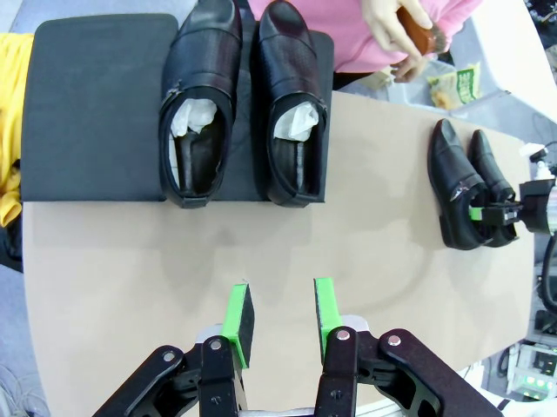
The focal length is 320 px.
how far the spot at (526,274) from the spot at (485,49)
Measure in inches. Straight-line distance, the spot at (526,274) to the spot at (485,49): 27.1 in.
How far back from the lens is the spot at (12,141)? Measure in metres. The spot at (12,141) lies at roughly 0.622 m from the camera.
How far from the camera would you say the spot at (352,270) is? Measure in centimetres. The distance from the camera to the spot at (352,270) is 52.9 cm.
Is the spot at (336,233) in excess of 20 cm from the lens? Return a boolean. true
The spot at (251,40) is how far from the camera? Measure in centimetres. Seen from the camera, the spot at (251,40) lies at a depth of 37.6 cm.
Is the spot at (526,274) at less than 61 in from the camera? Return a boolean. true
